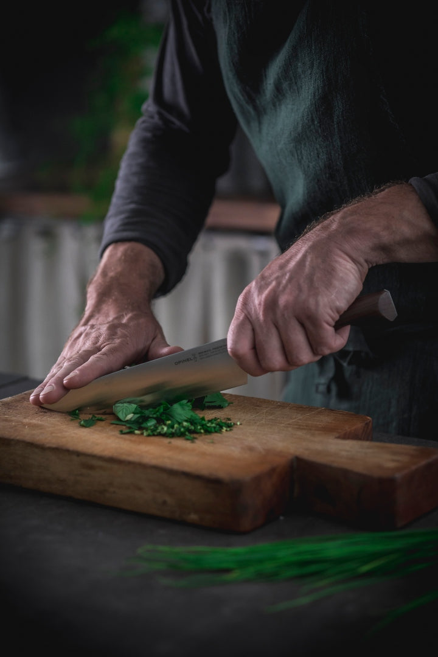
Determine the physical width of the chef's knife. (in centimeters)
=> 4.2 centimetres
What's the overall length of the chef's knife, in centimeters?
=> 32.0 centimetres
